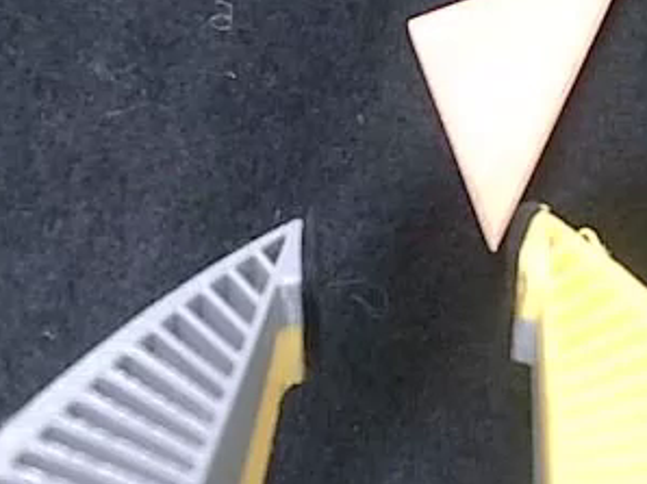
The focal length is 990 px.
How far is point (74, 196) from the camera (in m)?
0.150
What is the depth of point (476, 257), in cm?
14.9
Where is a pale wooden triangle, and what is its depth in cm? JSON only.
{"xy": [519, 59], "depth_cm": 15.0}
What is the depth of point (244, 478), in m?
0.097
